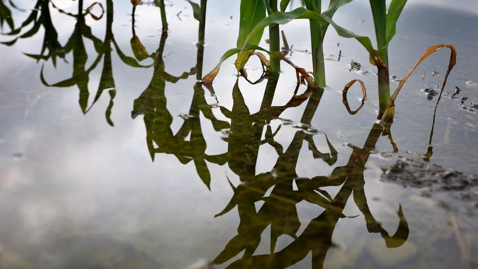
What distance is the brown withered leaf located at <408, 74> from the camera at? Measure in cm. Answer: 93.6
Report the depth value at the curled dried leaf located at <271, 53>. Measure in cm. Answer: 106.0
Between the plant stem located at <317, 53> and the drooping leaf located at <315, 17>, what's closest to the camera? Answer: drooping leaf
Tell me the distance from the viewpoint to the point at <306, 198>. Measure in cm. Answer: 72.1
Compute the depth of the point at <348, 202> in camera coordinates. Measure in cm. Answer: 72.1
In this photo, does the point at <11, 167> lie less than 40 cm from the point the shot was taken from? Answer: No
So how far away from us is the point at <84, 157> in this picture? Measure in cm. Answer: 77.0
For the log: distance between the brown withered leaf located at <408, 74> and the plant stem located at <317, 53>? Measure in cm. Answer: 19.8
